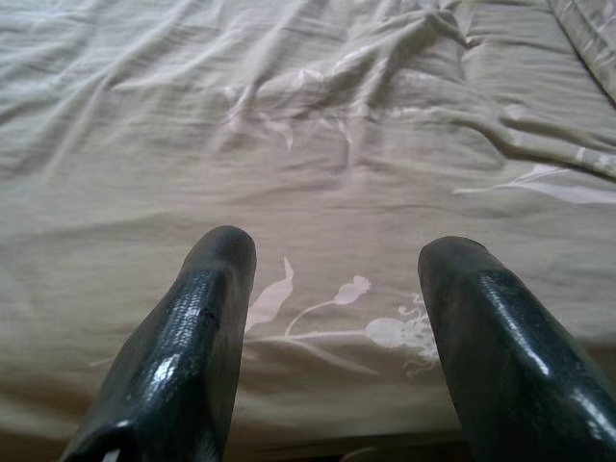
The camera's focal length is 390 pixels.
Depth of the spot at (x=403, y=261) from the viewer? The z-distance from the camera to the spot at (x=403, y=261) is 298 millimetres.
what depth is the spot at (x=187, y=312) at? Judging by eye, the spot at (x=187, y=312) is 63 millimetres from the camera.
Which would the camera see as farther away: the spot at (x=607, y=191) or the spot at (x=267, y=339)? Of the spot at (x=607, y=191) and the spot at (x=267, y=339), the camera is farther from the spot at (x=607, y=191).
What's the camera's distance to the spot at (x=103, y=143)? The estimated depth of the spot at (x=103, y=143) from the camera is 336 millimetres.
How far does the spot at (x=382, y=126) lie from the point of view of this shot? The distance from the camera to the spot at (x=382, y=126) is 364 millimetres.
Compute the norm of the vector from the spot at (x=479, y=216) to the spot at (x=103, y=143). The distance from the spot at (x=479, y=216) to the spot at (x=103, y=143) is 329 millimetres.
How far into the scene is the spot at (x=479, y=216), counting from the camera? The distance from the camera to the spot at (x=479, y=216) is 319 millimetres.
